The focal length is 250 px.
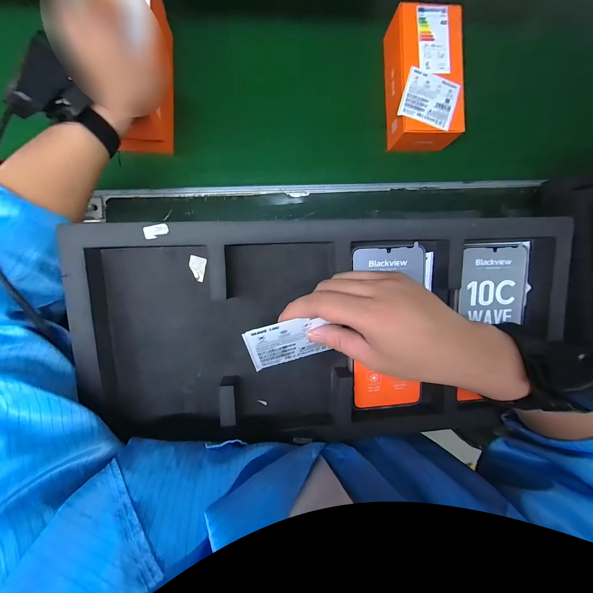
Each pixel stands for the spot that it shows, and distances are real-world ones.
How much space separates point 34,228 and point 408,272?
13.35 inches

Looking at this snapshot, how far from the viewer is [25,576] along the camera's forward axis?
128 millimetres

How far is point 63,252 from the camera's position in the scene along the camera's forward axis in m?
0.210

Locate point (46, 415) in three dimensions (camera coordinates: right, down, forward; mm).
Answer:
(-179, 85, 181)

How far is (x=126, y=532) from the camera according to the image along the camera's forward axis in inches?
5.67

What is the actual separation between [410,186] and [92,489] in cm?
54.6

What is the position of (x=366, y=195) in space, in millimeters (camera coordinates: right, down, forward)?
(119, -171, 428)

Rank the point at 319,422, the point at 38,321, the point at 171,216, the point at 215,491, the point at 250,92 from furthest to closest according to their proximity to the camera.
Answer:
the point at 250,92
the point at 171,216
the point at 319,422
the point at 38,321
the point at 215,491

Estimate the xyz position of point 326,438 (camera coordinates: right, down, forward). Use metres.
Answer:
(0.030, 0.143, 0.255)

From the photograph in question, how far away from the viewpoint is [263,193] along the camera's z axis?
1.357 feet

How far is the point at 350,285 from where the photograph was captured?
0.607 feet

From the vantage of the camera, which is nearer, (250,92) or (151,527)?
(151,527)

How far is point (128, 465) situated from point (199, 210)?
34.1 centimetres

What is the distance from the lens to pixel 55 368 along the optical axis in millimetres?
213

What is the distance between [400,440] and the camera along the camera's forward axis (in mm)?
258

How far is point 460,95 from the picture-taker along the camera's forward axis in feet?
1.294

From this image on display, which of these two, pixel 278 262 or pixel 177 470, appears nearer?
pixel 177 470

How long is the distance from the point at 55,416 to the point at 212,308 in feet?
0.448

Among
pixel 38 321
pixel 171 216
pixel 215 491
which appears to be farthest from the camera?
pixel 171 216

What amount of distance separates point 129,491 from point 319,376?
0.597ft

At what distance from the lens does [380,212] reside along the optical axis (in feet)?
1.432

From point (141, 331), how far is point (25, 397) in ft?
0.287

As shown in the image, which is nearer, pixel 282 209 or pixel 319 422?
pixel 319 422
